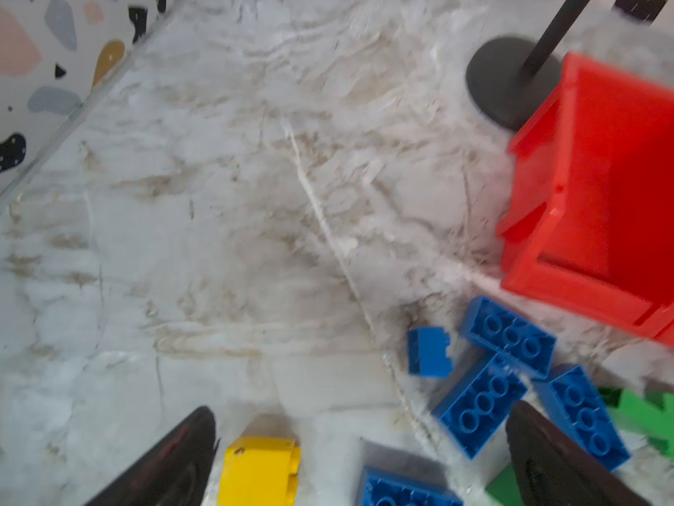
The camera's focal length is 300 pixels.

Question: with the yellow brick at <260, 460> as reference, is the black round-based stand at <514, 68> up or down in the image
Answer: Up

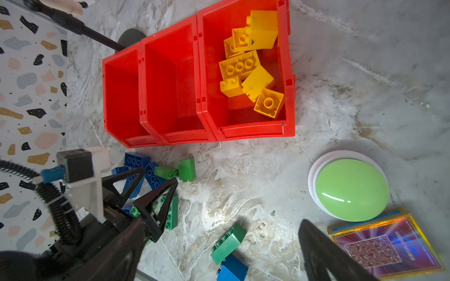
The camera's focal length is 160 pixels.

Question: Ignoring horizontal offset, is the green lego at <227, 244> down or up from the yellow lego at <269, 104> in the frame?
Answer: Down

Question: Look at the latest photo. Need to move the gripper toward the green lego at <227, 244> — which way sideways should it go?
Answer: Right

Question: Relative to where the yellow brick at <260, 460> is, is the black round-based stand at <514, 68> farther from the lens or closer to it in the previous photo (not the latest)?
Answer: Farther

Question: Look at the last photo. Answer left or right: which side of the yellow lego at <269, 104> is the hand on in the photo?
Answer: Left

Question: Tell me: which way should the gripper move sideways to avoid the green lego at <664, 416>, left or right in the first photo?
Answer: Left

